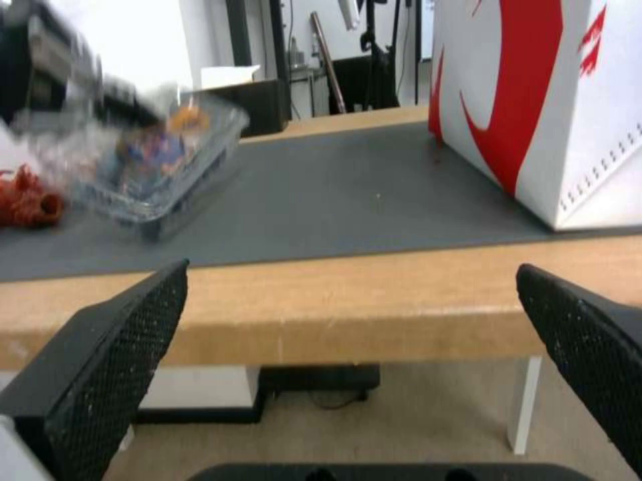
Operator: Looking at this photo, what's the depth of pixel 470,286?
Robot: 16.0 centimeters.
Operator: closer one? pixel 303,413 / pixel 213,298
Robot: Pixel 213,298.
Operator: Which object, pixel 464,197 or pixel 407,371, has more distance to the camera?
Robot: Pixel 407,371.
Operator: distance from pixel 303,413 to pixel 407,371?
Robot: 40.4 centimeters.
